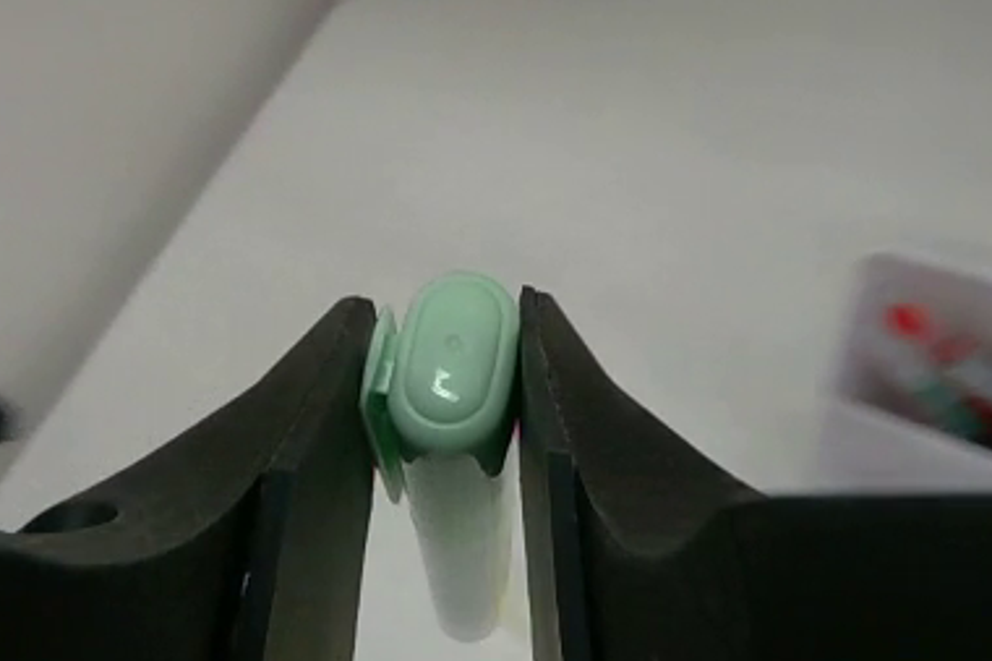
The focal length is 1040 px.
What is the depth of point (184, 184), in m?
0.787
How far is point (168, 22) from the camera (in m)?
0.755
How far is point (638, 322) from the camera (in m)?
0.517
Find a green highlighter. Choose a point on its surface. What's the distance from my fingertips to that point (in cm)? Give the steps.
Where the fingertips would meet: pixel (448, 318), depth: about 14.9 cm
Green highlighter: pixel (437, 401), depth: about 12.1 cm
Forward = object depth - fingertip depth = 12.1 - 14.9 = -2.8 cm
Right of the fingertips: about 0.0 cm
Down from the fingertips: about 0.6 cm
Straight-line distance = sqrt(forward^2 + right^2 + down^2) = sqrt((-2.8)^2 + 0.0^2 + 0.6^2) = 2.9 cm
